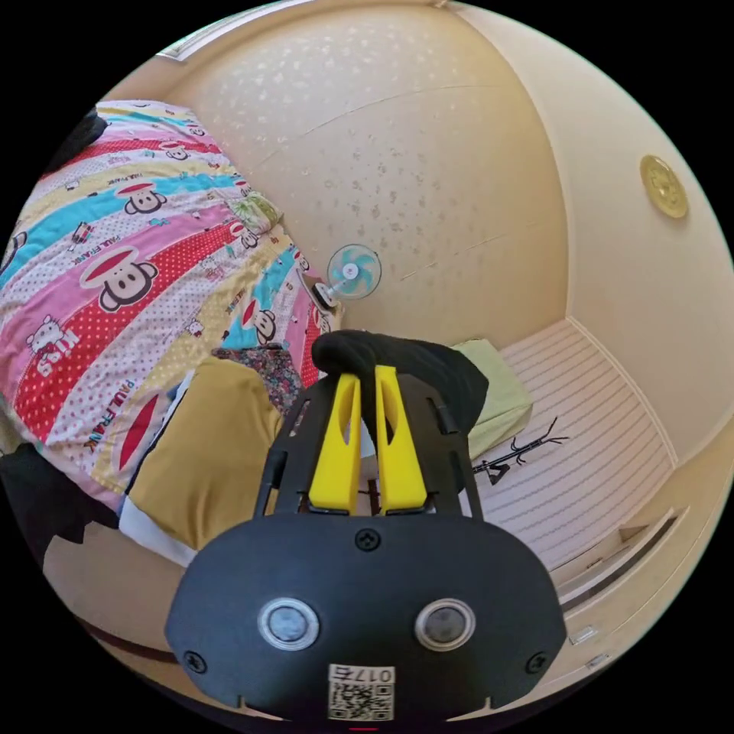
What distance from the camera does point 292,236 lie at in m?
1.31

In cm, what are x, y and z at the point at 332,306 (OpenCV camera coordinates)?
(-23.6, -47.4, 144.8)

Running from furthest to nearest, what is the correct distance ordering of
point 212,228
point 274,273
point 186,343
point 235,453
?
point 274,273 > point 212,228 > point 186,343 > point 235,453

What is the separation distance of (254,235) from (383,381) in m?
1.22

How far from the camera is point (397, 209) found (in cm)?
123.4

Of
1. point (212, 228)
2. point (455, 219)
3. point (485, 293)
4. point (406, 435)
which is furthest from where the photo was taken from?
point (485, 293)

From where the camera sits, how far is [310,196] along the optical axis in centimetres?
112.9

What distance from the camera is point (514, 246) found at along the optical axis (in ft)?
4.58

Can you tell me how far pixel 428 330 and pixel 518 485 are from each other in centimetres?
152.8

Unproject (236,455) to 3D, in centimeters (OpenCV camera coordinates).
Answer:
(-17.8, 11.1, 25.2)

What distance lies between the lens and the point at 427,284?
5.436 feet

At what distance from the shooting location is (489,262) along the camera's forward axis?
1.51 m

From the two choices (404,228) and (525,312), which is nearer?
(404,228)

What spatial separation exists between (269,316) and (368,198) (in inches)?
44.28

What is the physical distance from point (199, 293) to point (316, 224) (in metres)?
1.14

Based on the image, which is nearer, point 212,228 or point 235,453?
point 235,453

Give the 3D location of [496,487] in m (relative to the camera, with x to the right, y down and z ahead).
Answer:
(0.931, 0.801, 1.231)

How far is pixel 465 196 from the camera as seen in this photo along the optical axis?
1151 mm

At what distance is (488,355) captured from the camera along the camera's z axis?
5.828ft

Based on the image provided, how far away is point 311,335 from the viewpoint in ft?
3.40

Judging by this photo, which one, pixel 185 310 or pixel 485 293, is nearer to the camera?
pixel 185 310

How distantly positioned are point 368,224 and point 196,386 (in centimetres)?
152.6

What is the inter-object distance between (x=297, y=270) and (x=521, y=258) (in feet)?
6.22
